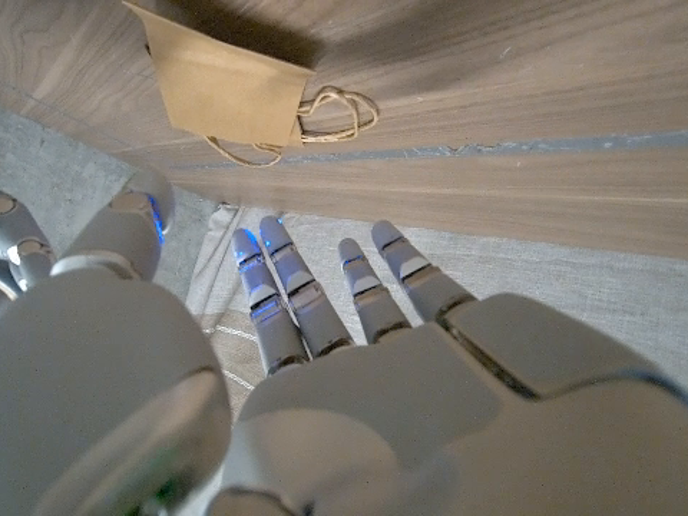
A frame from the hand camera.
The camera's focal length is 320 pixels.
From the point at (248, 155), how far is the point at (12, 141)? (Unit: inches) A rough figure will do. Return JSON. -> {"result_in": 26}
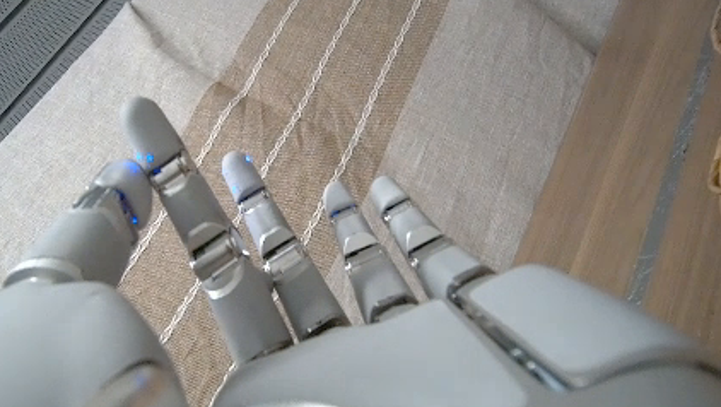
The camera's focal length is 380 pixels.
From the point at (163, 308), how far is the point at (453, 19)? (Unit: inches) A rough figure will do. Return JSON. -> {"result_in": 27}
